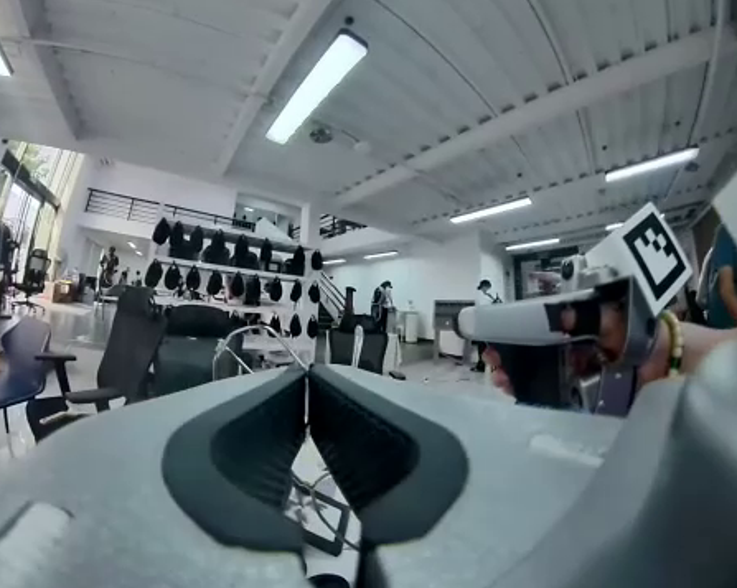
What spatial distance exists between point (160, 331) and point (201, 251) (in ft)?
5.39

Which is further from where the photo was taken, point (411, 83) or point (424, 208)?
point (424, 208)

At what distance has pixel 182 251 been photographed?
78.85 inches

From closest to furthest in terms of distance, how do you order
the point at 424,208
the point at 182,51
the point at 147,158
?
the point at 182,51, the point at 147,158, the point at 424,208

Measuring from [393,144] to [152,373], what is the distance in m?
2.96

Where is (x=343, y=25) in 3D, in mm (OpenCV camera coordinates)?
(-53, -1712, 1046)

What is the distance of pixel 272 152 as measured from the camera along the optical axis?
250.4 cm

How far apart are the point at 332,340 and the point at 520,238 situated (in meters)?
5.17

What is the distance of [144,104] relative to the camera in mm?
1316

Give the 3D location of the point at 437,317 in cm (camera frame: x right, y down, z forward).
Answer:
(152.2, 52.3, 565.0)

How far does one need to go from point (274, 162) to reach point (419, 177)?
6.508 feet

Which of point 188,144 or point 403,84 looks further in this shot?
point 188,144

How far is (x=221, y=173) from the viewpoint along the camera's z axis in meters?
2.54

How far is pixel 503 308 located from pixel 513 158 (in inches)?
138.43

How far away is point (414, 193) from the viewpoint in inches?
149.16

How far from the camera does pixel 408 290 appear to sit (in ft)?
19.68

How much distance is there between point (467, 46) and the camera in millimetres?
1251

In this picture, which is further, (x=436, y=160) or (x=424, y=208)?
(x=424, y=208)

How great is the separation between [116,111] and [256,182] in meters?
2.01

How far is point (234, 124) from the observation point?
1.87 m

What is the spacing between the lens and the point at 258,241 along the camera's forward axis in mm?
2576

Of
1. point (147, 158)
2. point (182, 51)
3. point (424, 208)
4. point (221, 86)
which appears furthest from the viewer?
point (424, 208)

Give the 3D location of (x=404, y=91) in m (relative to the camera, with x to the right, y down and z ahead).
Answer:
(0.395, -1.675, 1.709)
